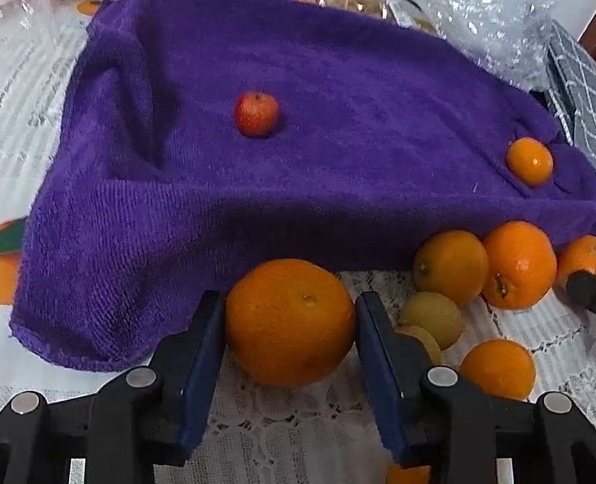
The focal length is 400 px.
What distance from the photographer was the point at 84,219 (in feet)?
0.37

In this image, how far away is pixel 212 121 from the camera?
7.68 inches

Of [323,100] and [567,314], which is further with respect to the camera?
[323,100]

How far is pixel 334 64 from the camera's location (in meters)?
0.28

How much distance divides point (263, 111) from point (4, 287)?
0.466 ft

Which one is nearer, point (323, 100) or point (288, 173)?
point (288, 173)

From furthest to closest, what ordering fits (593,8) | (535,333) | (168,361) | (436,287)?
(593,8) > (535,333) > (436,287) > (168,361)

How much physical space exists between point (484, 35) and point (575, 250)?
0.26m

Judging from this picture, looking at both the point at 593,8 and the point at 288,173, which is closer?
the point at 288,173

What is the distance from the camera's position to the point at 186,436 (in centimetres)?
7.1

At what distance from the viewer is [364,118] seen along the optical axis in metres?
0.24

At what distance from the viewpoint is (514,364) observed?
0.13m

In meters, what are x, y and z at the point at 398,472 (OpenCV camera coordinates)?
(0.031, 0.074, 0.108)

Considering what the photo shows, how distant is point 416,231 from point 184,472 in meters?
0.12

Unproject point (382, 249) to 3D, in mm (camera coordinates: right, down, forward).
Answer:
(35, 3, 163)

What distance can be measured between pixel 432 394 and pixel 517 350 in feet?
0.27

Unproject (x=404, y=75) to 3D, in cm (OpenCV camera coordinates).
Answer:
(9.0, -13.7, 30.1)

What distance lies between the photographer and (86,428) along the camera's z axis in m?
0.07

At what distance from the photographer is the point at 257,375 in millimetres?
114

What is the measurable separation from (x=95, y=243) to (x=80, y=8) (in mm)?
254

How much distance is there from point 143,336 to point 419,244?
0.379ft

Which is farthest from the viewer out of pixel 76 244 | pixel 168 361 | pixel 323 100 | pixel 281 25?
pixel 281 25

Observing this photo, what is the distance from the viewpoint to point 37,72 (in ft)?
0.61
